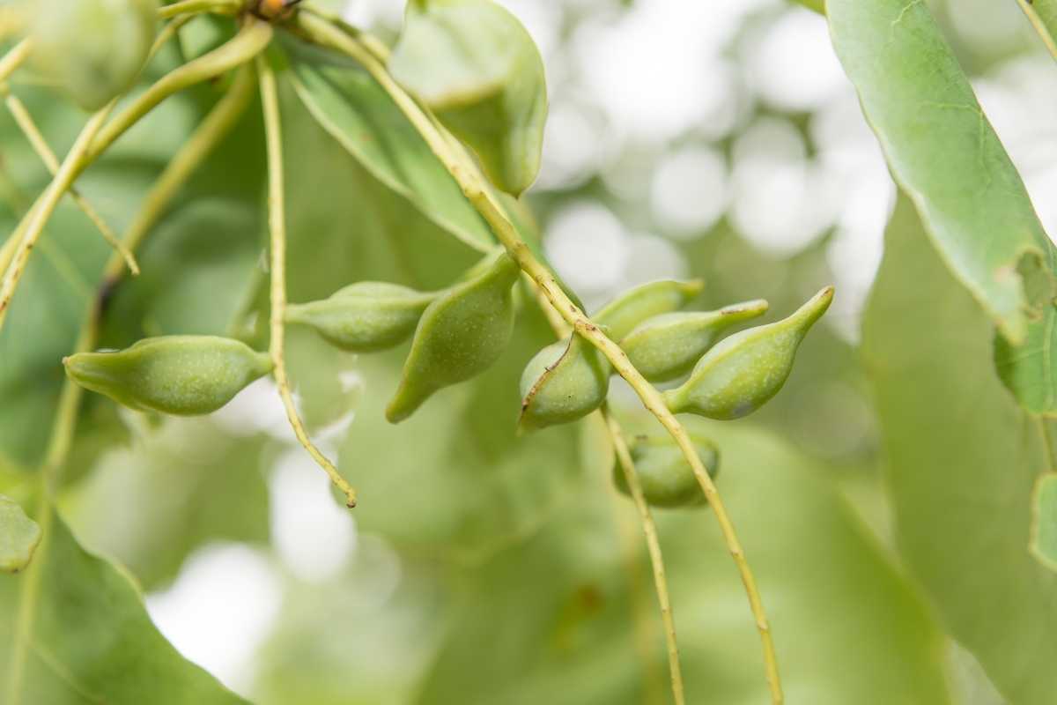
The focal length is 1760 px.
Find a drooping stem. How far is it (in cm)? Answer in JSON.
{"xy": [279, 275], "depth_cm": 19.7}
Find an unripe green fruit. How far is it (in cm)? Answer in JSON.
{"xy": [170, 373], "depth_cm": 18.7}
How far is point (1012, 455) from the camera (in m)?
0.231
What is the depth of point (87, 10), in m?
0.165
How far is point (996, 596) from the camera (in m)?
0.236
